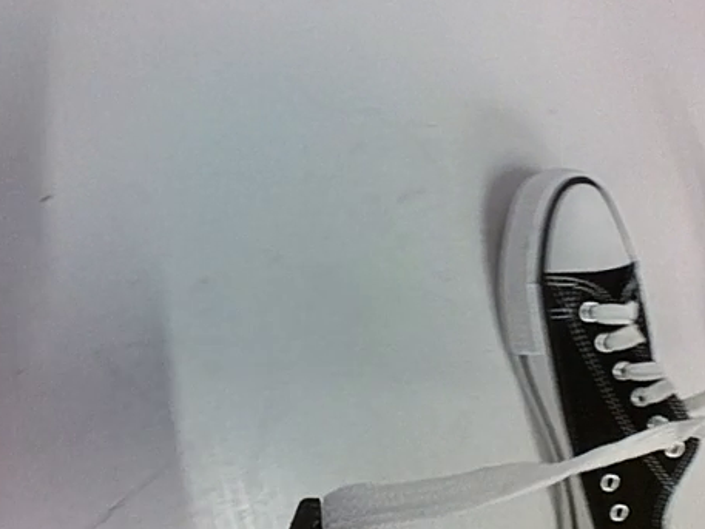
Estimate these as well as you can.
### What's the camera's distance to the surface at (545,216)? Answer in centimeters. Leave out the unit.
22.9

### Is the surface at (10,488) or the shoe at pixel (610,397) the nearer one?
surface at (10,488)

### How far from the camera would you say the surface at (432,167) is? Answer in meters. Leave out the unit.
0.252

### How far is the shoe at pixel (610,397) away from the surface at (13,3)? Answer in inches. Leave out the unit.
12.9

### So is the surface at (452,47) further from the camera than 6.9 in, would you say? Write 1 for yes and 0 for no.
1

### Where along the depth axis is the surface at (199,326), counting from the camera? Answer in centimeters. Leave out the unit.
19.1

